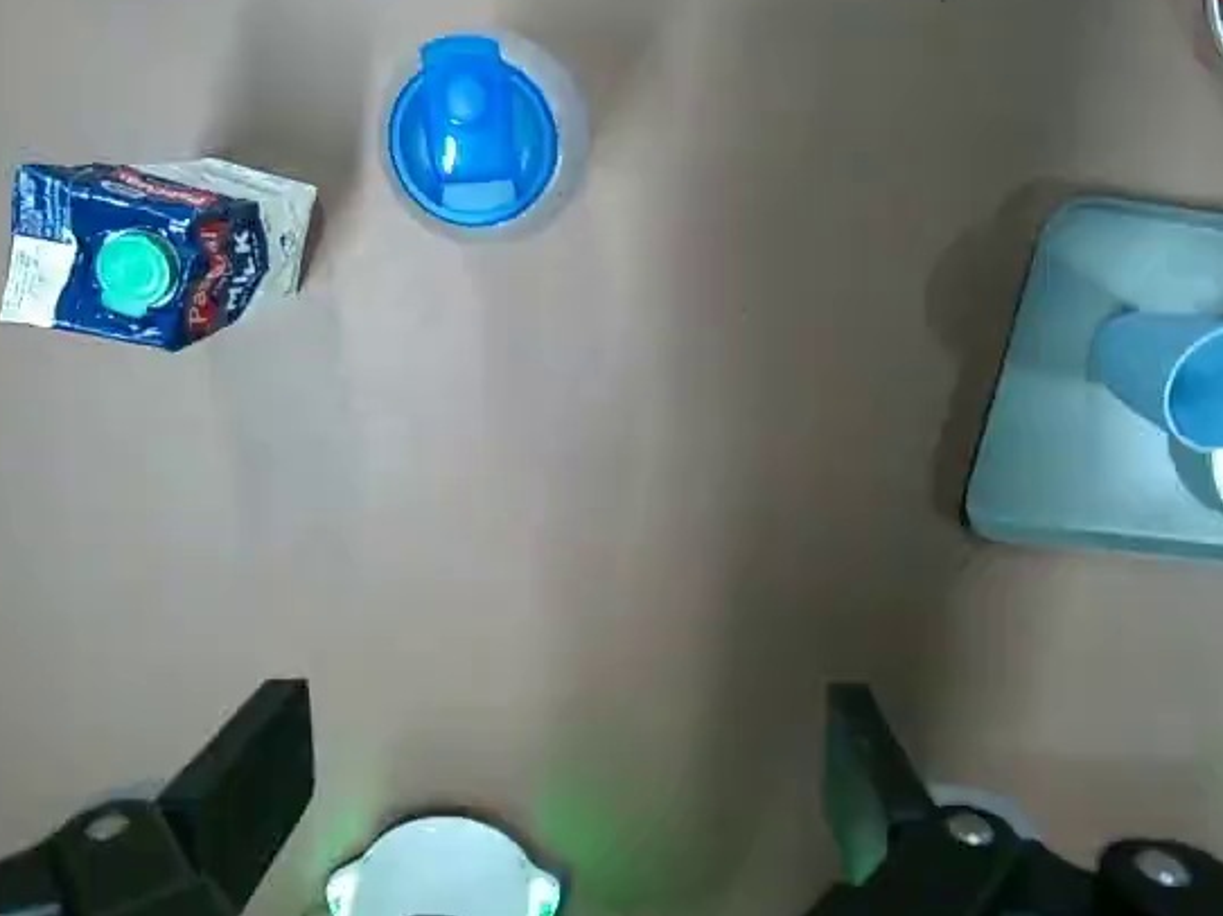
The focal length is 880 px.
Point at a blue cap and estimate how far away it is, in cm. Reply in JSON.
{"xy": [472, 127], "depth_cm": 31.3}
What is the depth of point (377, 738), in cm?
68.2
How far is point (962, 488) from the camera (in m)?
0.648
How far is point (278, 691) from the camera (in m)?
0.134
